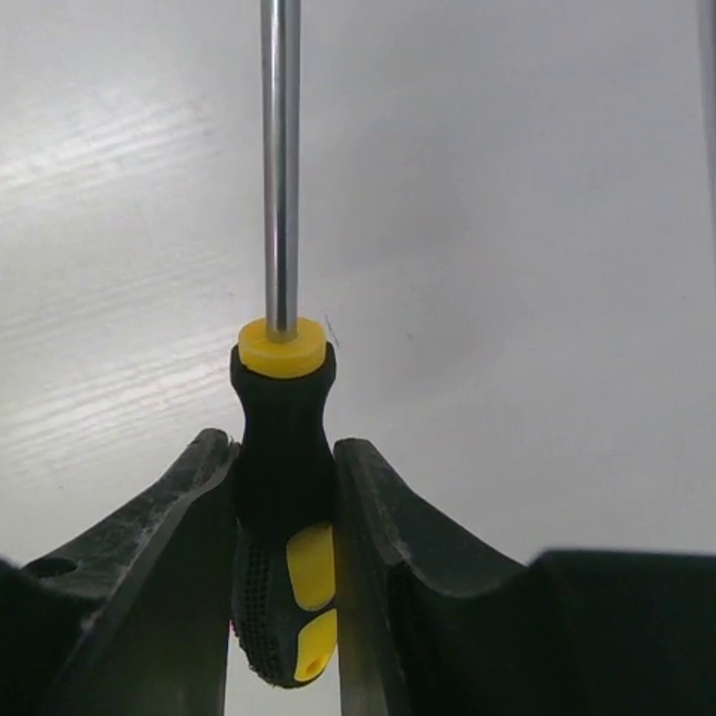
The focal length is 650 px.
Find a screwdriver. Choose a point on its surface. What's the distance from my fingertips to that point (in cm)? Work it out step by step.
Where the fingertips would meet: at (287, 434), depth ≈ 14.9 cm
Screwdriver: at (282, 369), depth ≈ 12.1 cm
Ahead = object depth - fingertip depth = 12.1 - 14.9 = -2.8 cm
Right of the fingertips ≈ 0.0 cm
Down from the fingertips ≈ -1.6 cm
Straight-line distance = √(ahead² + right² + down²) = √((-2.8)² + 0.0² + (-1.6)²) = 3.2 cm
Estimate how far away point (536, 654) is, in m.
0.034
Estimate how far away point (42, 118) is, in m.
0.265
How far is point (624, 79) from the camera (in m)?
0.275
